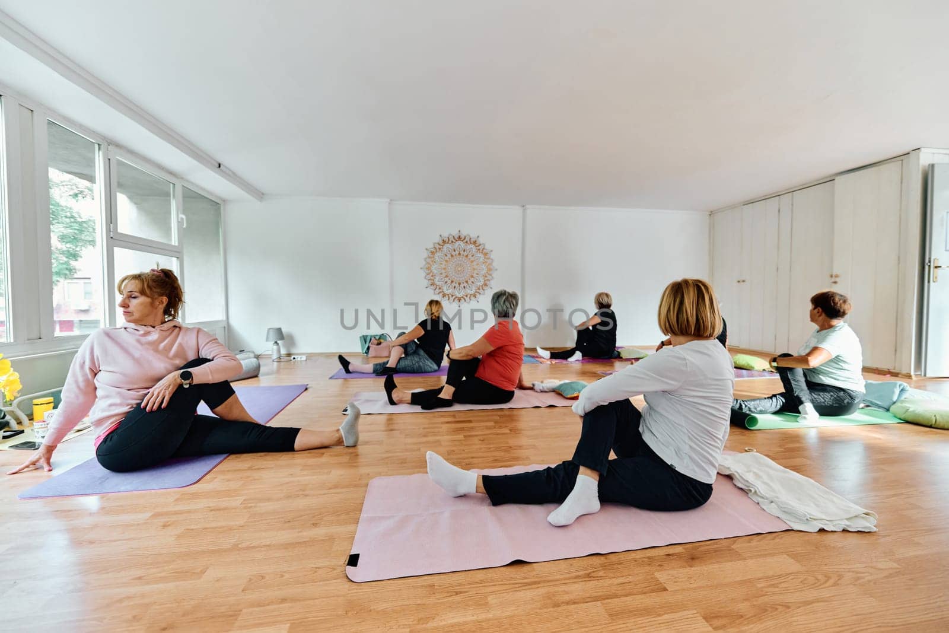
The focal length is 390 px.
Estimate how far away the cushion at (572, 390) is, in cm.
345.6
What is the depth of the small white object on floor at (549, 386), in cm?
362.7
